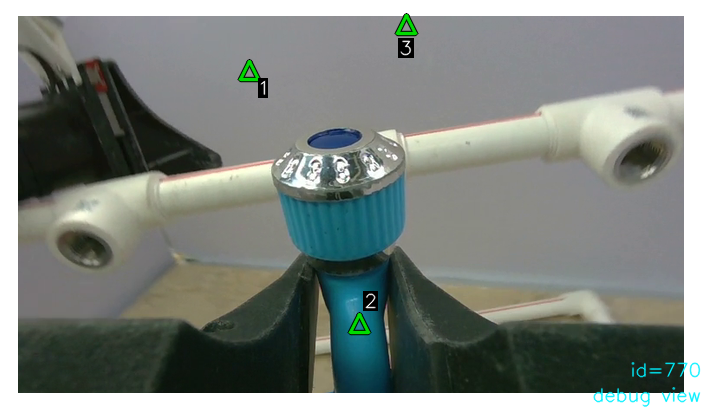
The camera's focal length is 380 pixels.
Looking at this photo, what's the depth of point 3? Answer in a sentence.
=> Point 3 sits 0.503 metres from the camera.
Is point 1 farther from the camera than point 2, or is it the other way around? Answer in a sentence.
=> For point 1 versus point 2, the deeper object is point 1.
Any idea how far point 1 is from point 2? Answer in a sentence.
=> From point 1 to point 2 it is 0.598 metres.
